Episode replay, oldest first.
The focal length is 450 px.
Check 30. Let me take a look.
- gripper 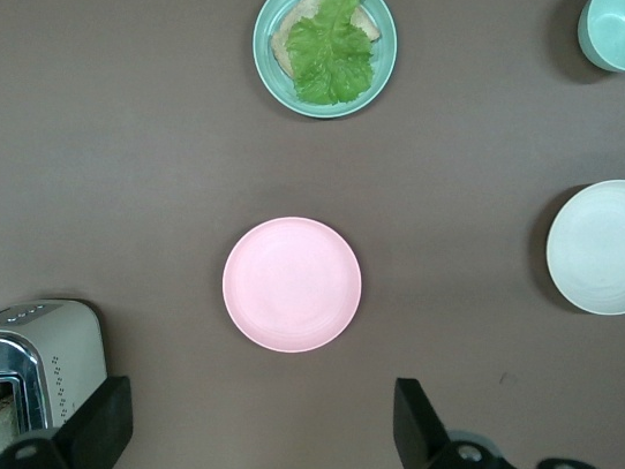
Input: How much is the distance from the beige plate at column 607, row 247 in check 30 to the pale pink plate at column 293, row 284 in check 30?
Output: 47.2 centimeters
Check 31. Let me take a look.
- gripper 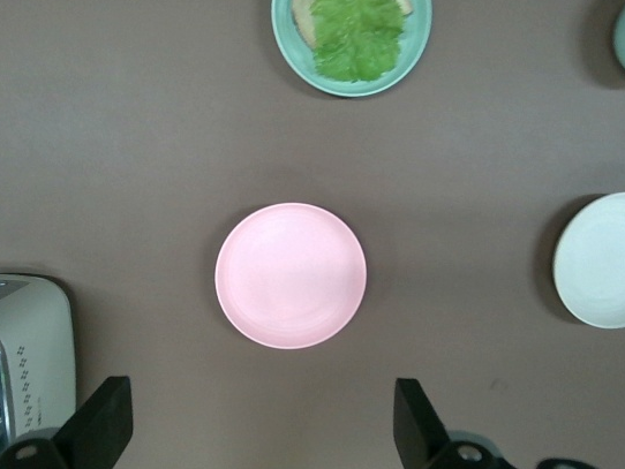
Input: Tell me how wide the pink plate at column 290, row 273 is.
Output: 20.2 centimeters
